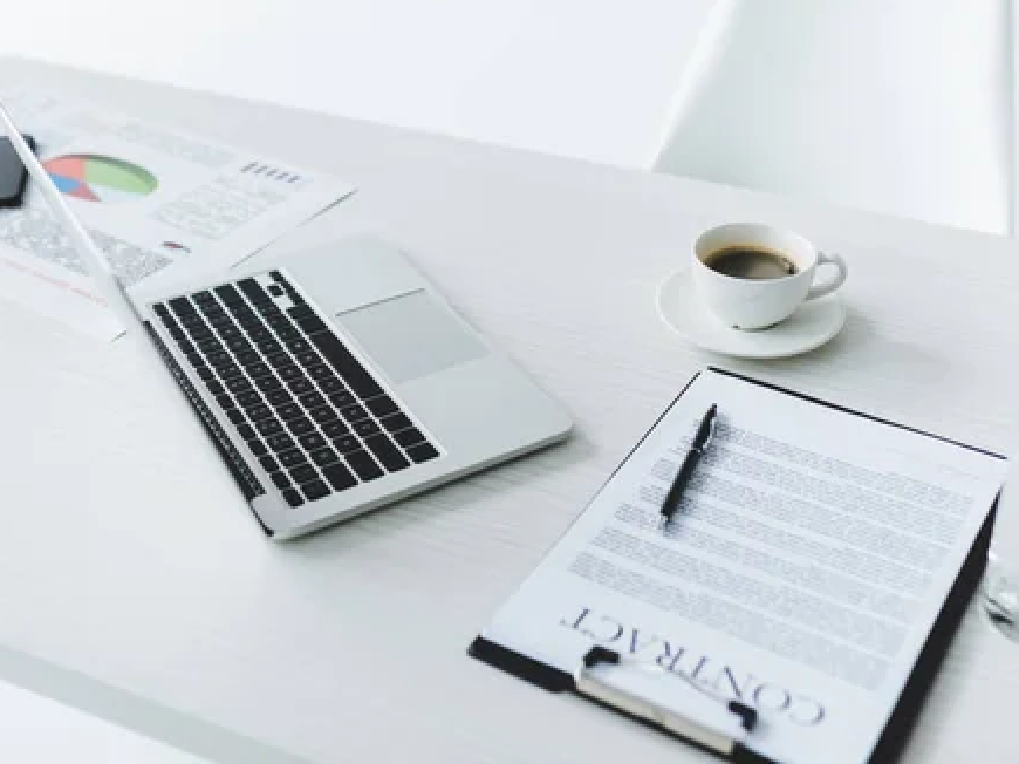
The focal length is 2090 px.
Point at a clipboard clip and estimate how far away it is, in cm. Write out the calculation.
Position in the image: (652, 708)
Edges: (579, 669), (750, 730)
Size in the image = √((750 − 579)² + (730 − 669)²) = 182 px
Actual size ≈ 10.1 cm
Distance = focal length × actual size ÷ size in the image = 2090 × 10.1 ÷ 182 = 116.0 cm
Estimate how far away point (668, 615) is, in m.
1.207
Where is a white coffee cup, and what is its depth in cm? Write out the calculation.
Position in the image: (762, 291)
Edges: (694, 273), (846, 277)
Size in the image = √((846 − 694)² + (277 − 273)²) = 152 px
Actual size ≈ 10.4 cm
Distance = focal length × actual size ÷ size in the image = 2090 × 10.4 ÷ 152 = 143.0 cm
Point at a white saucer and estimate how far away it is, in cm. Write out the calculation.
Position in the image: (746, 343)
Edges: (659, 312), (837, 333)
Size in the image = √((837 − 659)² + (333 − 312)²) = 179 px
Actual size ≈ 12.3 cm
Distance = focal length × actual size ÷ size in the image = 2090 × 12.3 ÷ 179 = 143.6 cm
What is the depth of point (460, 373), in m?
1.405
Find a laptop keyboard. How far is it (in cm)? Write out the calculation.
Position in the image: (291, 390)
Edges: (186, 296), (385, 474)
Size in the image = √((385 − 186)² + (474 − 296)²) = 267 px
Actual size ≈ 17.8 cm
Distance = focal length × actual size ÷ size in the image = 2090 × 17.8 ÷ 267 = 139.3 cm
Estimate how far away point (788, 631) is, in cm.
119.5
